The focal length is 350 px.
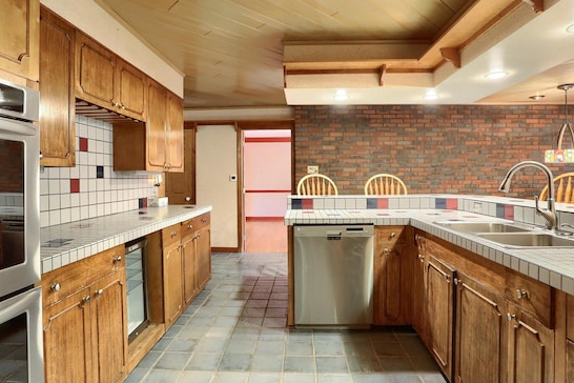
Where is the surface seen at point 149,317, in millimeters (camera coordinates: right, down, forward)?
(-977, 893, 2455)

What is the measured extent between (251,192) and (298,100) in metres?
5.79

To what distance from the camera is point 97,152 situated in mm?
2590

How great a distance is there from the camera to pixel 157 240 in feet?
7.82

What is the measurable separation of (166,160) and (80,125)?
0.92 meters

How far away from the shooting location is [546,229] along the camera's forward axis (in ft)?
6.08

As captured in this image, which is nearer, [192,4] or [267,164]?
[192,4]

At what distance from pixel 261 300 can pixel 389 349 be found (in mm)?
1332

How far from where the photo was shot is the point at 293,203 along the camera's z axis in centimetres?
312

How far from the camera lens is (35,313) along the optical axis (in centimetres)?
115

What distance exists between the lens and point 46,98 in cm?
165

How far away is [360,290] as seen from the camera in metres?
2.52

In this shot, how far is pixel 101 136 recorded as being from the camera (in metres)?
2.65

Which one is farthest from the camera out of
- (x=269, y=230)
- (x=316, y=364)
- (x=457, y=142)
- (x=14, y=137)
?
(x=269, y=230)

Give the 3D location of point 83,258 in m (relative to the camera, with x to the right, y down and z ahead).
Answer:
(-0.86, 0.28, 1.46)

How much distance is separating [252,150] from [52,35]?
7693 millimetres

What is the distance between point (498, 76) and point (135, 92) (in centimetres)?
297

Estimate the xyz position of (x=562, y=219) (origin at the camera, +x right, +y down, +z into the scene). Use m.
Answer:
(1.42, 0.14, 1.80)

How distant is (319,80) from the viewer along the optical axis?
10.7ft

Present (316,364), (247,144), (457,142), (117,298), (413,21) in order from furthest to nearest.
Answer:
(247,144)
(457,142)
(413,21)
(316,364)
(117,298)

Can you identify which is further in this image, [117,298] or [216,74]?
[216,74]

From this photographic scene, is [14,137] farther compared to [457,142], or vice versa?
[457,142]

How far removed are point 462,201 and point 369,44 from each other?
1.54m
